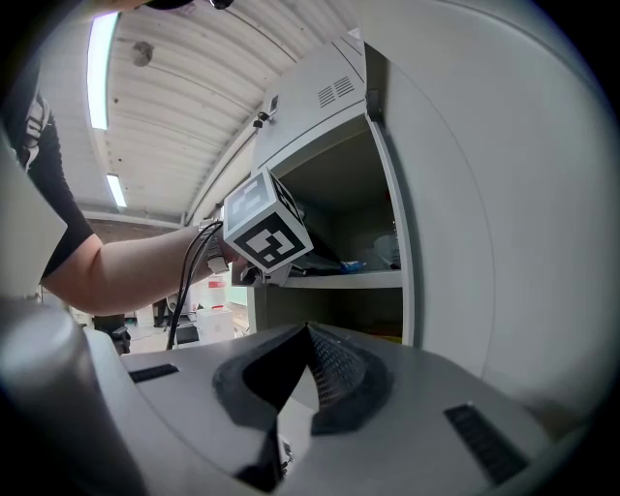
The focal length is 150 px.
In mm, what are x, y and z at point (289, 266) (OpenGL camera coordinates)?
(-25, -19, -174)

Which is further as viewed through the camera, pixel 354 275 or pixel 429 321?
pixel 354 275

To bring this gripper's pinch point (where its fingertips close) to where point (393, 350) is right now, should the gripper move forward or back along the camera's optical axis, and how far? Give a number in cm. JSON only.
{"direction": "back", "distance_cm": 5.0}

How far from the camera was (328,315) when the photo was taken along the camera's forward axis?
472mm

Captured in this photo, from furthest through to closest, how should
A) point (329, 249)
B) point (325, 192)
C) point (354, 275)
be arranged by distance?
point (325, 192) > point (329, 249) > point (354, 275)

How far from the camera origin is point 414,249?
11.4 centimetres

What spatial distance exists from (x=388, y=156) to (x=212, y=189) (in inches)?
109.85

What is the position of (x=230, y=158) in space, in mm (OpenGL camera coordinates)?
(-1078, 1262, -1642)

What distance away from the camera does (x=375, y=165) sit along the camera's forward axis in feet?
0.874

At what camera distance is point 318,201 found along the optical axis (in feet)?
1.454

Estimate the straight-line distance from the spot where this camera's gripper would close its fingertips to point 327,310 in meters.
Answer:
0.395

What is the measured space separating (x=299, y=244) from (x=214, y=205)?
334.0 centimetres

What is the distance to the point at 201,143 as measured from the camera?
1.447 meters

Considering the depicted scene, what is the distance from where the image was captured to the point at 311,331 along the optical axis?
9.9cm

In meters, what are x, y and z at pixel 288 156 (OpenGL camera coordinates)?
(-0.038, 0.169, -0.232)

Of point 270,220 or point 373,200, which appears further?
point 373,200

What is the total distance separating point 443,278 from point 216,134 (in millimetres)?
2382

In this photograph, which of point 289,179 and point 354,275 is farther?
point 289,179

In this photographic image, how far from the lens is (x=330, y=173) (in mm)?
294

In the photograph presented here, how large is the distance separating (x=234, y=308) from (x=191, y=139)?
239.0cm

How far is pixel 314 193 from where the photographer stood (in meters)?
0.382

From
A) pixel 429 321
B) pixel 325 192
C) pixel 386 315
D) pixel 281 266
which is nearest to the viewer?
pixel 429 321

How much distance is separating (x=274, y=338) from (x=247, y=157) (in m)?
2.093

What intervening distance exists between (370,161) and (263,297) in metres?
0.344

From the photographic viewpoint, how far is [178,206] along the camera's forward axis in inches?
111.10

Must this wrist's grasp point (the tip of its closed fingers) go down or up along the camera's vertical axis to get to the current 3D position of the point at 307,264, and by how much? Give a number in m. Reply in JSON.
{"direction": "up", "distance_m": 0.035}

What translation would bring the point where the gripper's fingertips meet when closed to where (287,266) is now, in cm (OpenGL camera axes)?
(-2.0, 3.4, -6.7)
